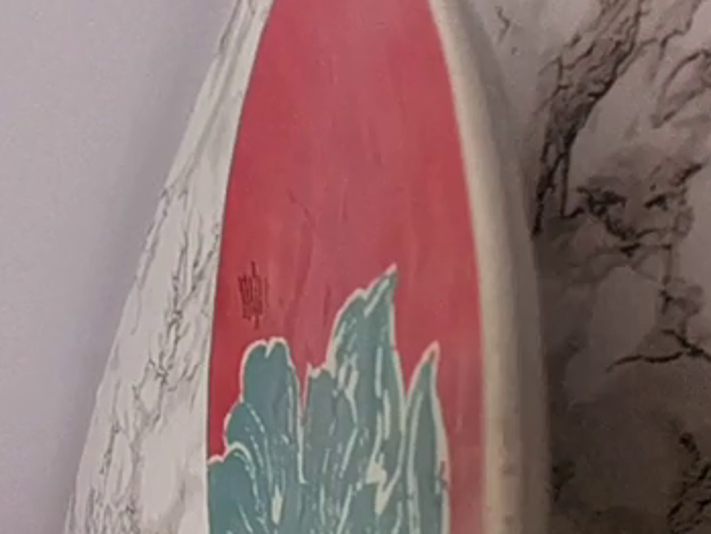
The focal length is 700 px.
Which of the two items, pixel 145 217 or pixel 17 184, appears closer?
pixel 17 184

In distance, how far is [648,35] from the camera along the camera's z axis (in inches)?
4.48

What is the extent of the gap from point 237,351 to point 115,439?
1.068 ft

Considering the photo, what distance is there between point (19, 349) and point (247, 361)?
1.370 feet

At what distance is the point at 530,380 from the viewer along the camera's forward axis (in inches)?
2.62

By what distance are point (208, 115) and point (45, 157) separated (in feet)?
0.436

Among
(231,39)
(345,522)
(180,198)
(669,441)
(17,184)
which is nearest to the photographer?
(669,441)

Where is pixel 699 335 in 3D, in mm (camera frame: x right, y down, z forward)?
(54, 11, 101)

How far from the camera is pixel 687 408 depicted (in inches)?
4.01

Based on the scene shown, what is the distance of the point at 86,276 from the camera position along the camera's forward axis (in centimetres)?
49.9

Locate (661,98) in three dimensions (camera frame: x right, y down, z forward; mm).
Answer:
(52, -29, 111)

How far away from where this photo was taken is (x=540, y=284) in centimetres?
13.4

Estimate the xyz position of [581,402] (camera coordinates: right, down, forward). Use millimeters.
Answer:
(41, 25, 122)

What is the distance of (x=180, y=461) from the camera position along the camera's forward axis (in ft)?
1.118

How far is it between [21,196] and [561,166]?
39.0 cm

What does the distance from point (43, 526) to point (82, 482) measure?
1.002ft

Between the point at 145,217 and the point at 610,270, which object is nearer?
the point at 610,270

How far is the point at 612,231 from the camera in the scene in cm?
11.9

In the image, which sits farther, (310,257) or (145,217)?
(145,217)

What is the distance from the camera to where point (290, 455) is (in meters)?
0.195

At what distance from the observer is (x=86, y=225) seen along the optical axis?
0.458 m

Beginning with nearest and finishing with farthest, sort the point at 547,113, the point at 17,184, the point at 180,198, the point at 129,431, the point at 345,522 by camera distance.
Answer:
the point at 547,113 < the point at 345,522 < the point at 180,198 < the point at 17,184 < the point at 129,431

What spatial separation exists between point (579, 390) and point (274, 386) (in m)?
0.107
